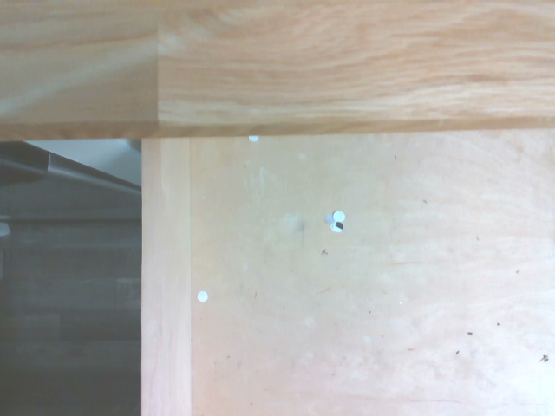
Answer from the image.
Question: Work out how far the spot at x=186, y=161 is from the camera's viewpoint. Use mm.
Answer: About 409 millimetres from the camera.

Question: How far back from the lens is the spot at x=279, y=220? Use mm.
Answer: About 416 millimetres from the camera.

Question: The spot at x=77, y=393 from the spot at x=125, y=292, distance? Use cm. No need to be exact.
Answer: Approximately 26 centimetres.

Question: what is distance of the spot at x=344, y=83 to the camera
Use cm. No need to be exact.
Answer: Around 21 centimetres.

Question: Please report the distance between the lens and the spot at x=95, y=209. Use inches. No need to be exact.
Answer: 49 inches.

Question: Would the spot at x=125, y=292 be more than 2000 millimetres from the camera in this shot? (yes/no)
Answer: no

